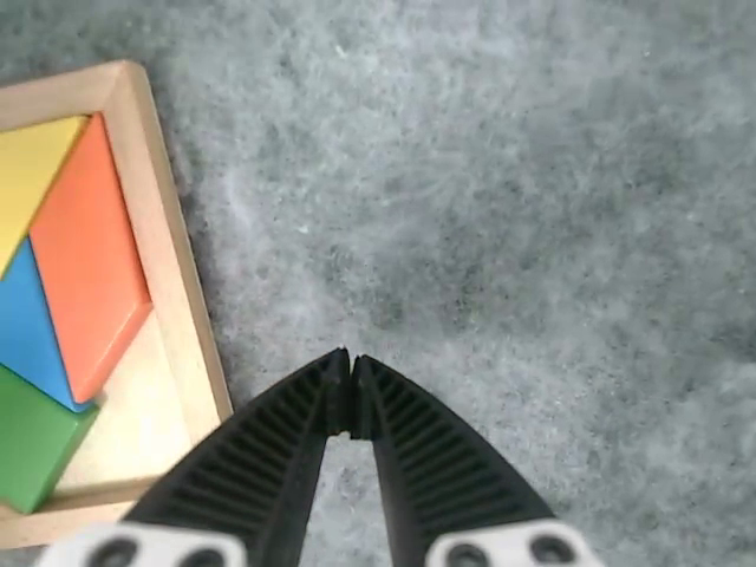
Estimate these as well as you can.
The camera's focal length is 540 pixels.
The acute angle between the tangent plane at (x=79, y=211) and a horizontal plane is 2 degrees.
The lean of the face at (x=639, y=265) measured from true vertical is 90 degrees.
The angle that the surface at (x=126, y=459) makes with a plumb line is 88 degrees.
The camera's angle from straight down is 12 degrees.
